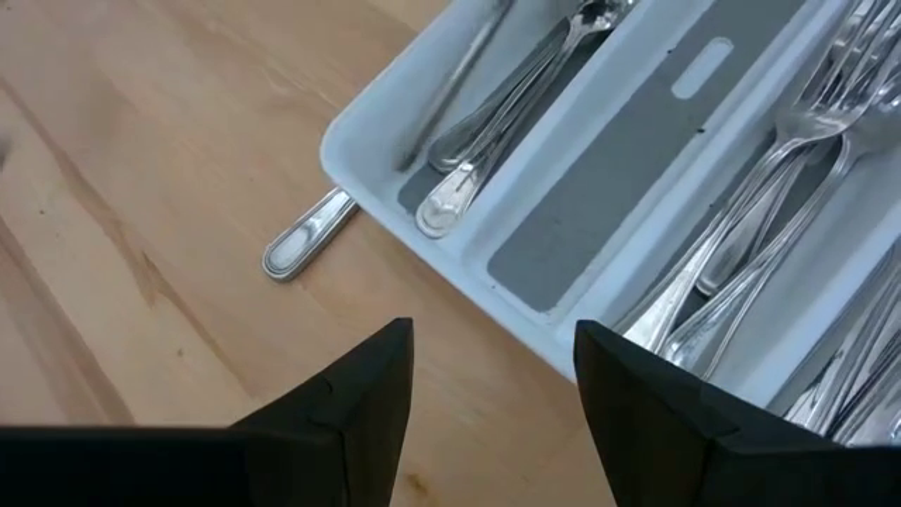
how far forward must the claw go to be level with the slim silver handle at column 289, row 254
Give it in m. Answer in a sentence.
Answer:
Projected onto the approach axis, the distance from the fingertips to the slim silver handle at column 289, row 254 comes to 0.107 m.
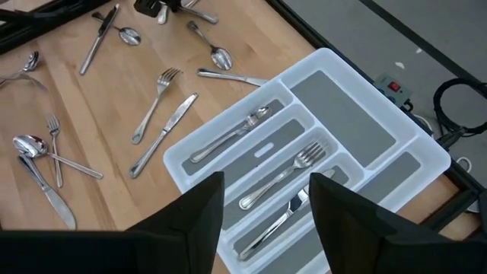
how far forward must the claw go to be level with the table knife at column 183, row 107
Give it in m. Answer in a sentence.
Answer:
Projected onto the approach axis, the distance from the fingertips to the table knife at column 183, row 107 comes to 0.412 m.
